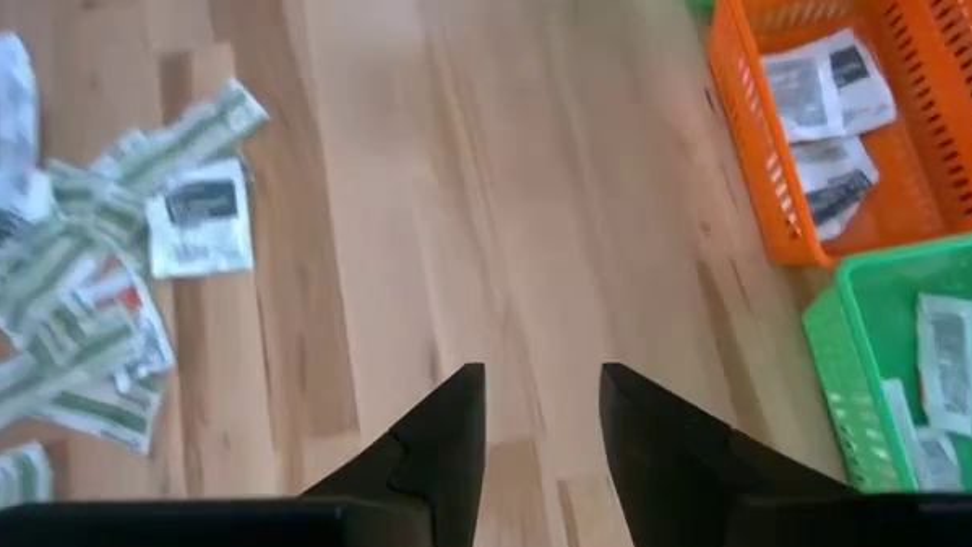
Operator: Is more or less of the green basket at column 859, row 318 found on the photo's right half than on its left half?
Robot: More.
Operator: Which side should I shove the orange basket at column 935, row 39 from, left or right, so it slides out of the frame across the more distant side edge?
Robot: Right.
Operator: To centre the orange basket at column 935, row 39, which direction would be productive to pan, left or right?
Robot: Right.
Operator: To turn away from the white packet at column 950, row 315, should the wrist camera pan left or right?
Robot: Left.
